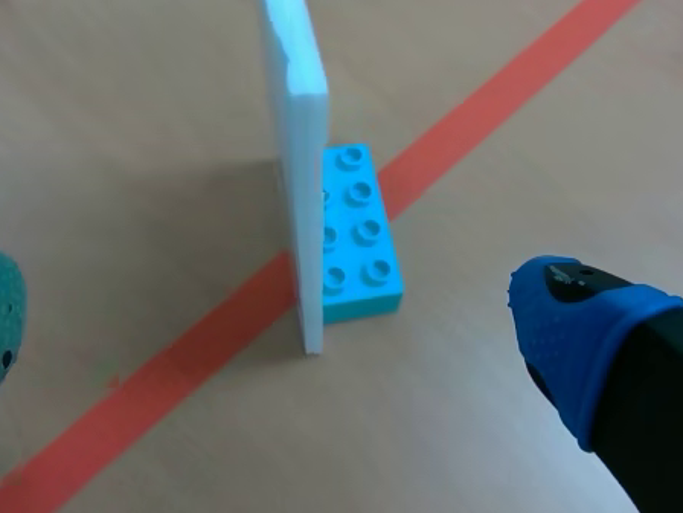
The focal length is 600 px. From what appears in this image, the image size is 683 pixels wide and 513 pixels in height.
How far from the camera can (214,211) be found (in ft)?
0.82

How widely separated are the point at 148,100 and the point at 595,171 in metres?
0.20

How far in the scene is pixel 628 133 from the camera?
0.26 meters

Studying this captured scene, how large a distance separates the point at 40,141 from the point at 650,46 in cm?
28.4

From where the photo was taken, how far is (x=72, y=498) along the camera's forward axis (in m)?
0.20

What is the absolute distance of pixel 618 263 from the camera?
23.5 cm

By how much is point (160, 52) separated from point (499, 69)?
0.16 metres

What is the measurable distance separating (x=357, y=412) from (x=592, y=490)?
8.3cm

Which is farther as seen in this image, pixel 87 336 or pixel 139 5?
pixel 139 5

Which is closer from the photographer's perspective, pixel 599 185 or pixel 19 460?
pixel 19 460

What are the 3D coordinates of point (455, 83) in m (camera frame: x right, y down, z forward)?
(0.052, -0.079, 0.274)

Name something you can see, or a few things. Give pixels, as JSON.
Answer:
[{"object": "card", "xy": [290, 129]}]

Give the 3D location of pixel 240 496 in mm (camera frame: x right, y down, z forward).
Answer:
(-35, 83, 204)

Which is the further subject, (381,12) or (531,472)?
(381,12)

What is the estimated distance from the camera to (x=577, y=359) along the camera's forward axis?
9.4 centimetres

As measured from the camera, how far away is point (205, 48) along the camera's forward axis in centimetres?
28.7

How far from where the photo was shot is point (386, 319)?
229mm

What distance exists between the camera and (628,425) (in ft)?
0.28
